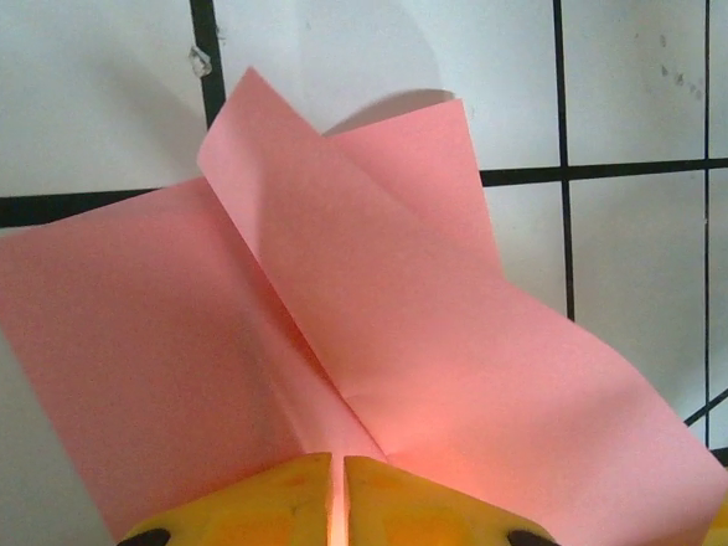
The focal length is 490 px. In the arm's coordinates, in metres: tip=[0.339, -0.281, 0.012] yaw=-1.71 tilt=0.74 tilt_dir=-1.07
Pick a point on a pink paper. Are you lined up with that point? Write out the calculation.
Pink paper: at (597, 447)
Going straight down, the gripper lands at: (328, 475)
Gap right in the picture ~ 0.034 m
Gap up in the picture ~ 0.008 m
Picture right, in the arm's axes = (cos(yaw), sin(yaw)) = (cos(-1.71), sin(-1.71)) = (-0.139, -0.990)
Picture up, in the arm's axes = (-sin(yaw), cos(yaw)) = (0.990, -0.139)
Move = gap right * picture right + gap up * picture up = 0.034 * (-0.139, -0.990) + 0.008 * (0.990, -0.139) = (0.003, -0.035) m
Goal = tip + move = (0.339, -0.281) + (0.003, -0.035) = (0.342, -0.316) m
Length of the move = sqrt(0.003**2 + (-0.035)**2) = 0.035 m
Lined up (within 0.02 m)? 0.035 >= 0.02, so no
